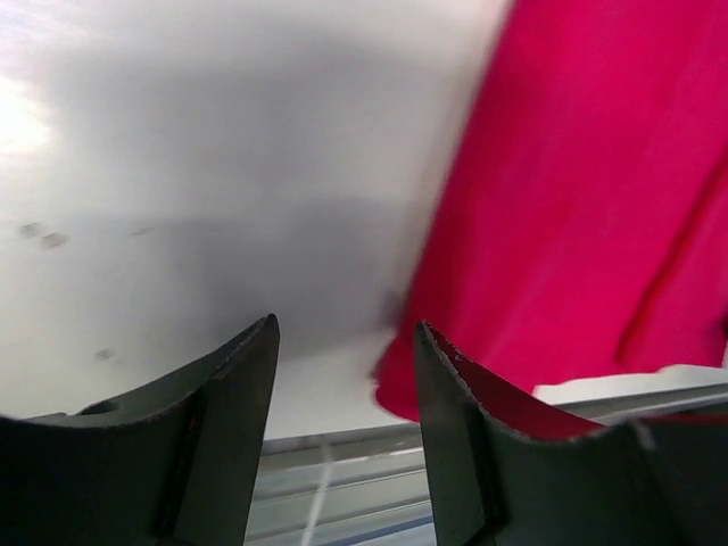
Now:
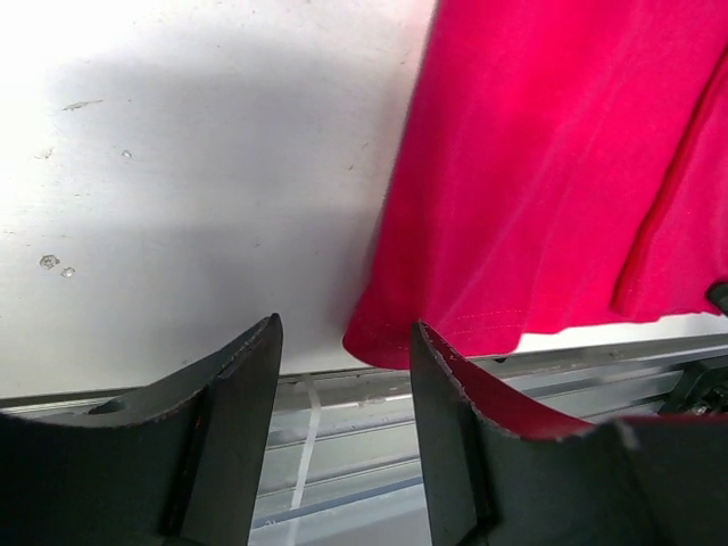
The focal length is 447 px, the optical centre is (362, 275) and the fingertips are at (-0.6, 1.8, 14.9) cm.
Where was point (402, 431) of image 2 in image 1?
[407, 480]
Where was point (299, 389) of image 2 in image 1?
[312, 444]
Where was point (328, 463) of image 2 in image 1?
[338, 508]
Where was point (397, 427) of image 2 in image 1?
[403, 476]
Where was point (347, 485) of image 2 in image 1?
[355, 525]
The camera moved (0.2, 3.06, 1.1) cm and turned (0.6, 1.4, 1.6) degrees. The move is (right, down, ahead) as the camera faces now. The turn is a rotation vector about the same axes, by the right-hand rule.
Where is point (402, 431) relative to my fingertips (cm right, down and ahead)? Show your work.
In image 1: (407, 480)
Lens distortion: small
With the camera's turn undone = (407, 480) rotated by (-0.6, -1.4, -1.6) degrees = (402, 484)
Parallax in y = 484 − 431 = 53 px
Pixels from centre = 484 − 275 = 209 px
Depth = (focal length × move down − pixels from centre × move ahead) ÷ parallax = (447 × 3.06 − 209 × 1.1) ÷ 53 = (1367.82 − 229.9) ÷ 53 = 1137.92 ÷ 53 = 21.5 cm
Right of the camera = (x − centre x) × depth ÷ focal length = (402 − 362) × 21.5 ÷ 447 = 1.9 cm
Down from the camera = (y − centre y) × depth ÷ focal length = (431 − 275) × 21.5 ÷ 447 = 7.5 cm
From the fingertips = (right, down, depth) − fingertips = (1.9, 7.5, 21.5) − (-0.6, 1.8, 14.9) = (2.5, 5.7, 6.6) cm
Would closing now pinch that exact spot? no
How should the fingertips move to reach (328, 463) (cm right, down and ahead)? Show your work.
In image 1: (338, 508)
Lens distortion: small
With the camera's turn undone = (338, 508) rotated by (-0.6, -1.4, -1.6) degrees = (333, 515)
Parallax in y = 515 − 463 = 52 px
Pixels from centre = 515 − 275 = 240 px
Depth = (focal length × move down − pixels from centre × move ahead) ÷ parallax = (447 × 3.06 − 240 × 1.1) ÷ 52 = (1367.82 − 264) ÷ 52 = 1103.82 ÷ 52 = 21.2 cm
Right of the camera = (x − centre x) × depth ÷ focal length = (328 − 362) × 21.2 ÷ 447 = -1.6 cm
Down from the camera = (y − centre y) × depth ÷ focal length = (463 − 275) × 21.2 ÷ 447 = 8.9 cm
From the fingertips = (right, down, depth) − fingertips = (-1.6, 8.9, 21.2) − (-0.6, 1.8, 14.9) = (-1.0, 7.1, 6.3) cm
Would closing now pinch that exact spot? no
